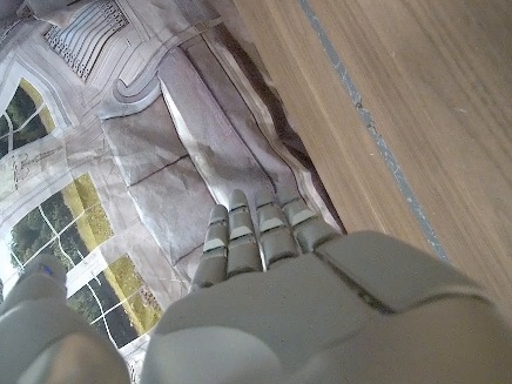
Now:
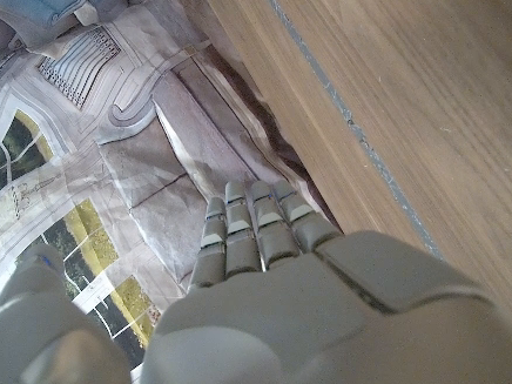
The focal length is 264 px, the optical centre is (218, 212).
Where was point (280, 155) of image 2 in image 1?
[285, 143]
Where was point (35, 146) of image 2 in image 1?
[38, 117]
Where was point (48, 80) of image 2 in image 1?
[54, 49]
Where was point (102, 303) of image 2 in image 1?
[95, 279]
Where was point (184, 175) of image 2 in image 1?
[186, 157]
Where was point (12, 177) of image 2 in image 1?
[13, 147]
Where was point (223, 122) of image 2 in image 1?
[229, 105]
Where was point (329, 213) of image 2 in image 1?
[331, 205]
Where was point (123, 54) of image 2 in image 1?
[131, 27]
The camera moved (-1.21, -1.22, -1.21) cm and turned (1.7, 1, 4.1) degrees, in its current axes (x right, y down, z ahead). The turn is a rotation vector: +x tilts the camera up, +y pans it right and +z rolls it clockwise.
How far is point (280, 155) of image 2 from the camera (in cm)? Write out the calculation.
Same point in image 1: (285, 143)
Lens distortion: small, but non-square pixels can throw off triangulation
Depth: about 57.9 cm
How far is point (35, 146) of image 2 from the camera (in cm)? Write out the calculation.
Same point in image 1: (38, 117)
Lens distortion: small, but non-square pixels can throw off triangulation
Depth: about 69.9 cm
